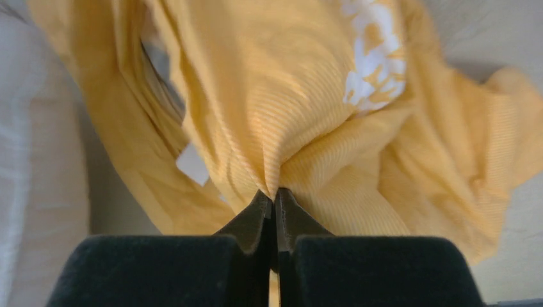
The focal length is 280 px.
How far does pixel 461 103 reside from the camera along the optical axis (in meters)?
0.243

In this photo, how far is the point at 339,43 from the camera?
15.6 centimetres

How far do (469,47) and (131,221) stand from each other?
41.8 cm

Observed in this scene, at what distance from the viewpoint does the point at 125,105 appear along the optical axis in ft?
0.942

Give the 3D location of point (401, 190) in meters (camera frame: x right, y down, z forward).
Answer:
(0.106, 0.028, 0.237)

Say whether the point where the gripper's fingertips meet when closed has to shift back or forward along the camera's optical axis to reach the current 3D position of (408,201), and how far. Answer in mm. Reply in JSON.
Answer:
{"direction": "forward", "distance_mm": 84}

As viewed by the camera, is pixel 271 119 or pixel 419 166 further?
pixel 419 166

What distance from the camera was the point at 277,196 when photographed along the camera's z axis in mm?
118

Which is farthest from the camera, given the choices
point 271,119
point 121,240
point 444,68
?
point 444,68

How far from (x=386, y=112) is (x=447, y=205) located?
11.2 cm

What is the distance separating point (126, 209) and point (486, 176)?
0.396 meters

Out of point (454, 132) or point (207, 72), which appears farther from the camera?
point (454, 132)

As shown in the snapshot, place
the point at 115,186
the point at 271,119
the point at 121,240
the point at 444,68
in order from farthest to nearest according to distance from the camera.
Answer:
the point at 115,186
the point at 444,68
the point at 271,119
the point at 121,240

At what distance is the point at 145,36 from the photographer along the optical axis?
10.69 inches

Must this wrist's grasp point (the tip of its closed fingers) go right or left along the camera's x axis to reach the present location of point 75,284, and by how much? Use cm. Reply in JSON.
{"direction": "left", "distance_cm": 2.1}

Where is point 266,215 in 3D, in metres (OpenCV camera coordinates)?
(-0.004, 0.020, 0.097)

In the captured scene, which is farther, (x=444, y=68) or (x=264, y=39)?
(x=444, y=68)

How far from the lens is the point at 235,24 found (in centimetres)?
15.7

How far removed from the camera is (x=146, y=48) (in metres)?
0.277

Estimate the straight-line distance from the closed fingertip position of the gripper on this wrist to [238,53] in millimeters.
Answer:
76

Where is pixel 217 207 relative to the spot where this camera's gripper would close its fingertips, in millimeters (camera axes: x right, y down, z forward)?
(-64, 39, 159)

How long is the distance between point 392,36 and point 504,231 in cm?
25.8

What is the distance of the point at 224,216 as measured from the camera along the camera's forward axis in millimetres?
307

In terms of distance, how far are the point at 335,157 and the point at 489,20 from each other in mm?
213

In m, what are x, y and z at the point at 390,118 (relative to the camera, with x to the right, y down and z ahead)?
(0.081, -0.029, 0.197)

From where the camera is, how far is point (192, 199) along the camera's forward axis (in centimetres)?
30.5

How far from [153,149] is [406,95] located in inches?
9.88
